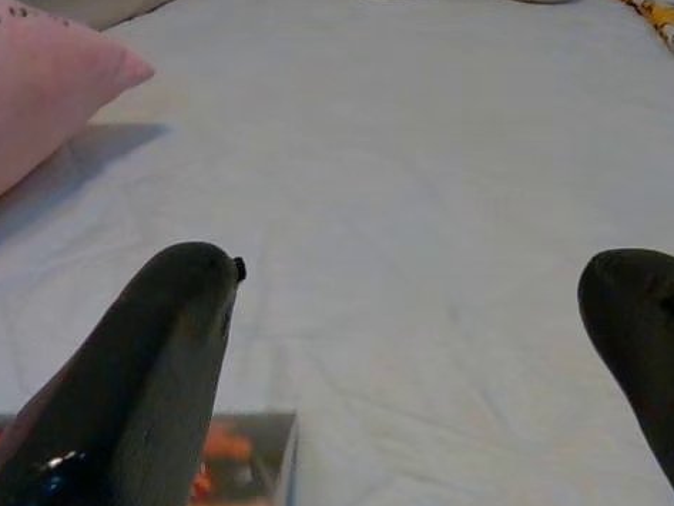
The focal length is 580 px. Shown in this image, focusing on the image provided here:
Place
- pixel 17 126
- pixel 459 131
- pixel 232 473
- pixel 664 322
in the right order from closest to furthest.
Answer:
pixel 664 322
pixel 232 473
pixel 17 126
pixel 459 131

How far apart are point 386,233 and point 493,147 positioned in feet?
0.59

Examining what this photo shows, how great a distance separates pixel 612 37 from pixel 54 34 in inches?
29.10

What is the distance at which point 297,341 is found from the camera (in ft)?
1.08

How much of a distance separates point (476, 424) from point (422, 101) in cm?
40.8

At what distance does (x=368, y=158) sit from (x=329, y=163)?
35mm

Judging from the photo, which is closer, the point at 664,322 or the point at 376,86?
the point at 664,322

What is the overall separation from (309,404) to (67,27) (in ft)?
1.11

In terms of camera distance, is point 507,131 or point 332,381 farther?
point 507,131

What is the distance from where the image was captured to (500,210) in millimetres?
443

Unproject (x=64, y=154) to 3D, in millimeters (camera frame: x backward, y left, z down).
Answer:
(-501, 231, -84)

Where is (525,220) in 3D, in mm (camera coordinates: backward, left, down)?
(-432, -143, -25)

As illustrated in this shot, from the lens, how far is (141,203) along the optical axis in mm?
445

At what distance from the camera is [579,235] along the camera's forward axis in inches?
16.41

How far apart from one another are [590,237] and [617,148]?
0.17 metres

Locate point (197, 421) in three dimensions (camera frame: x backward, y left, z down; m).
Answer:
(-0.084, 0.019, 0.023)

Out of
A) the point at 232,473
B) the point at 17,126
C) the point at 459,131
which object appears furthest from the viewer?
the point at 459,131

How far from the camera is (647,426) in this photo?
86mm

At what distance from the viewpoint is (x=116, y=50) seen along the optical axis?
46.5cm

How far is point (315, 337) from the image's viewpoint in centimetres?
33.3

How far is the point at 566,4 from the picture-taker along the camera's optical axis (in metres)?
0.96

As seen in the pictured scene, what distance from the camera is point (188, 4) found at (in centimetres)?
91.1

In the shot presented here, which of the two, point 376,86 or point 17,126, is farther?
point 376,86
